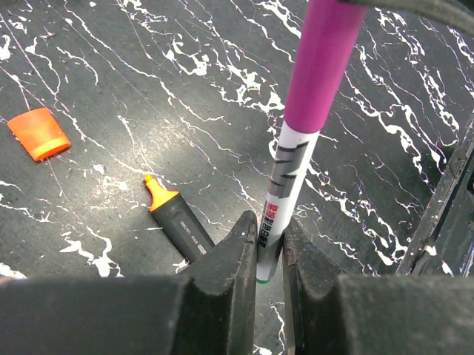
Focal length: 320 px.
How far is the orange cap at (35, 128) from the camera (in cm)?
21.8
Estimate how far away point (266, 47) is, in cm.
35.3
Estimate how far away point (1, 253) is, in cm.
21.6
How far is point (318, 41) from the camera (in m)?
0.065
